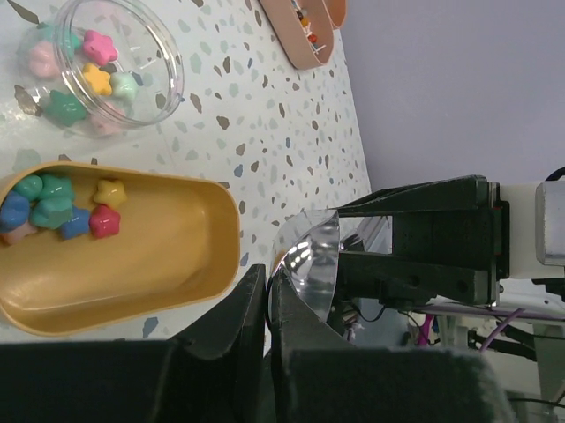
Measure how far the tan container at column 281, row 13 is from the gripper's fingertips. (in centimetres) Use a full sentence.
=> The gap between the jaw tips and the tan container at column 281, row 13 is about 41.2 centimetres.
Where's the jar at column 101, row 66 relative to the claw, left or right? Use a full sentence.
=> In this image, the jar at column 101, row 66 sits on the gripper's left.
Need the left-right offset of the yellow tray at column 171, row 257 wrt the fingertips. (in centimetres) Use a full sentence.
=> The side offset from the fingertips to the yellow tray at column 171, row 257 works out to 9.5 centimetres left.
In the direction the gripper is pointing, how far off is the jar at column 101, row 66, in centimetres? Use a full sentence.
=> The forward distance from the fingertips along the gripper's pointing direction to the jar at column 101, row 66 is 16.9 centimetres.
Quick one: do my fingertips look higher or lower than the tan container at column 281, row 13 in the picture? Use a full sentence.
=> The fingertips are lower in the picture.
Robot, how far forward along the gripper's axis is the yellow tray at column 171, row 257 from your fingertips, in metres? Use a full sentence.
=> The approach depth from the fingertips to the yellow tray at column 171, row 257 is about 0.096 metres.
